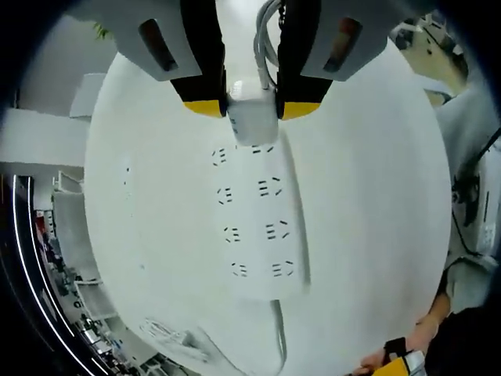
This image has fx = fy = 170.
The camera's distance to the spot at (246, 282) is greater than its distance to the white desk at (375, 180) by 2.8 cm.
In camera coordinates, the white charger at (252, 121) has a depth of 11.4 cm.
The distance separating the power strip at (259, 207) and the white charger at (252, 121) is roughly 8.9 cm.
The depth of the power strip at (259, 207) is 17.1 cm.
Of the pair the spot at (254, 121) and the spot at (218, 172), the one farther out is the spot at (218, 172).
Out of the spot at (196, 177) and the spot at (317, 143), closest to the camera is the spot at (317, 143).
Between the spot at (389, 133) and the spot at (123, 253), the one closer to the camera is the spot at (389, 133).
